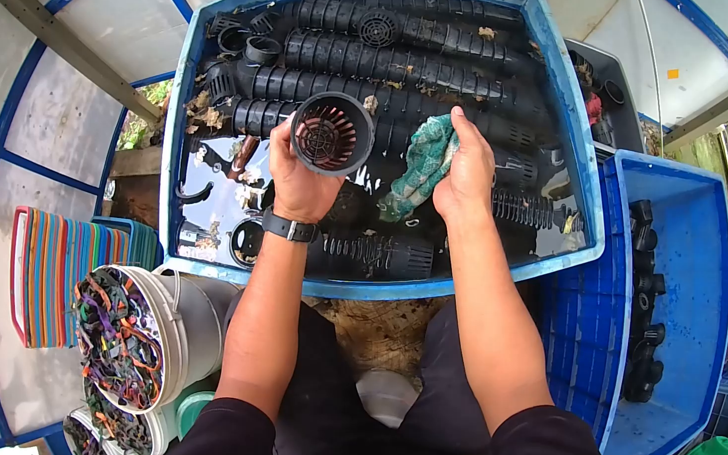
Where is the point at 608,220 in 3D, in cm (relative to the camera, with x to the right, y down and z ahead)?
(48.8, -1.1, 46.5)

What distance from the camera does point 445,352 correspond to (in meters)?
0.40

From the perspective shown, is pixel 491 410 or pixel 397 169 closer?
pixel 491 410

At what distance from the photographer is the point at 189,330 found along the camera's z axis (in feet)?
1.71

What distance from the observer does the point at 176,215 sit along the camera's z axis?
0.48 meters

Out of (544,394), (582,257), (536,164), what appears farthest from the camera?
(536,164)

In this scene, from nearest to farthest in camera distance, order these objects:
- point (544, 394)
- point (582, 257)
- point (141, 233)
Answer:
point (544, 394), point (582, 257), point (141, 233)

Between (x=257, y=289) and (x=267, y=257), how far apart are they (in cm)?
3.8

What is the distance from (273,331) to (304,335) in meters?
0.09

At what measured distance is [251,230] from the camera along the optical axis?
469mm

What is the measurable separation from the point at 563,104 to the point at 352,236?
1.578 ft

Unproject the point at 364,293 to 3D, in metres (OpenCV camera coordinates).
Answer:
(0.001, 0.095, 0.436)

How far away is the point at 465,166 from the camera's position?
1.012ft

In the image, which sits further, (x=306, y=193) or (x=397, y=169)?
(x=397, y=169)

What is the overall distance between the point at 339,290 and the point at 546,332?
24.52 inches

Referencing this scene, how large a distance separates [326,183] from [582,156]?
455 mm

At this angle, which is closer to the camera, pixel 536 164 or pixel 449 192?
pixel 449 192

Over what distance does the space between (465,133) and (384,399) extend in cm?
58.5

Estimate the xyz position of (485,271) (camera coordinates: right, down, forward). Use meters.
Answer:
(0.130, 0.047, 0.308)

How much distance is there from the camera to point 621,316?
1.308ft

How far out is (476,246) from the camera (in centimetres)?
31.3

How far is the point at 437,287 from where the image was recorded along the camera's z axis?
0.43 m

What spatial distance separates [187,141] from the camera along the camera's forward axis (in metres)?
0.50
